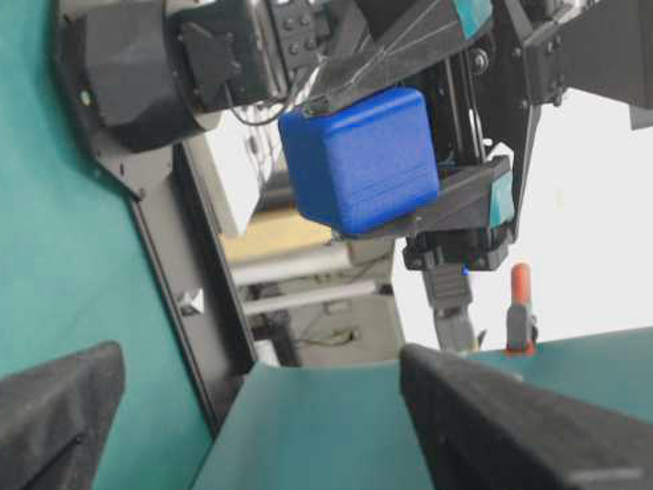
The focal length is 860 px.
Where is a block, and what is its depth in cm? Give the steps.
Pixel: (362, 158)
Endpoints: (289, 181), (434, 149)
Apparent size = √((434 - 289)² + (181 - 149)²) = 148 px
Physical size ≈ 5.2 cm
Distance from the camera = focal length × physical size / apparent size = 860 × 5.2 / 148 = 30.2 cm
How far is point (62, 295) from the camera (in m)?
0.646
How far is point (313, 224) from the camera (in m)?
2.007
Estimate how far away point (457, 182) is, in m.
0.337
